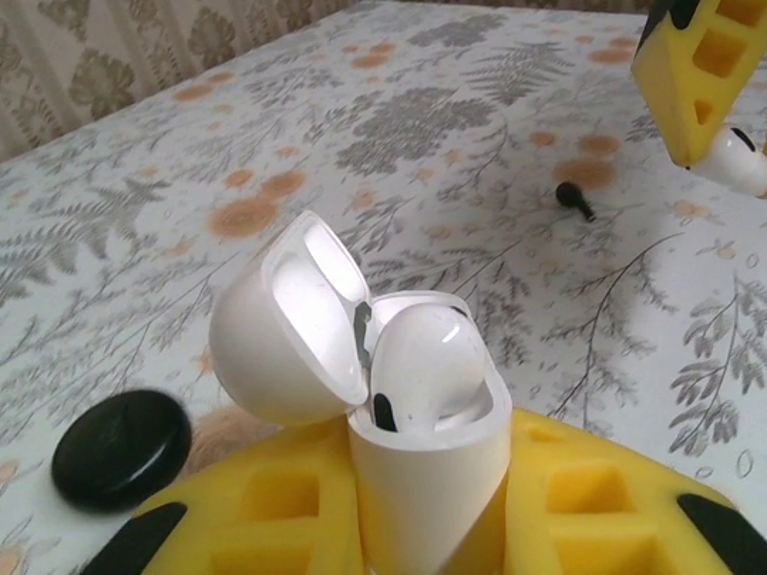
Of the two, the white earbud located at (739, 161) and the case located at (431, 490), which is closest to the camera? The case.
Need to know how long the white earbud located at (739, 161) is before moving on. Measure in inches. ~0.8 inches.
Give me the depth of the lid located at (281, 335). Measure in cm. ~6.2 centimetres.
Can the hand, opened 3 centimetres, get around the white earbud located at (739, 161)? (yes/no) Yes.
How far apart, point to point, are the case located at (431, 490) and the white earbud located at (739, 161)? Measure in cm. ~12.6 centimetres.
